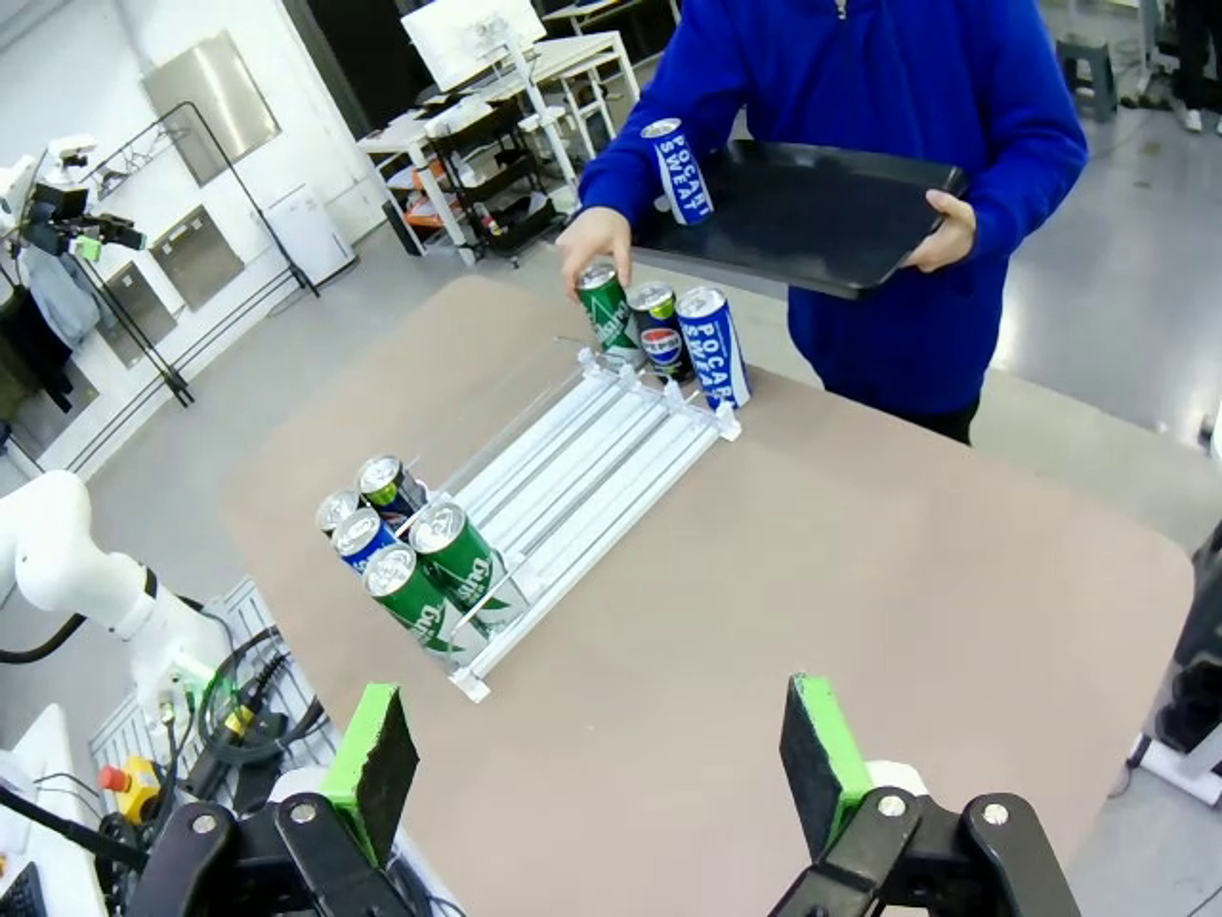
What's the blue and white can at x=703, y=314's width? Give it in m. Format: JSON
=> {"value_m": 0.050}
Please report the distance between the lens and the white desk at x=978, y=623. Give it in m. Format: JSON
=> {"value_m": 0.487}
